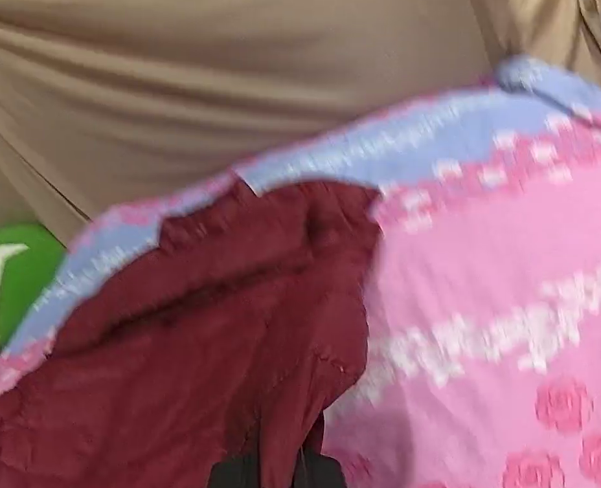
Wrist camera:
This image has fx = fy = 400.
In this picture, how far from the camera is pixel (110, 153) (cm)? 80.4 centimetres
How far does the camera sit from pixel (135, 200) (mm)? 888 millimetres
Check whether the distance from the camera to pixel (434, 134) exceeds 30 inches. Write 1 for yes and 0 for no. 0
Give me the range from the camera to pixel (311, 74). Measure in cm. 72.2 centimetres
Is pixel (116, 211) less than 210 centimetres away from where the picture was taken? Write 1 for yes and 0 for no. 1
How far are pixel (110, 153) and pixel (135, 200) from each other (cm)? 13.6 centimetres
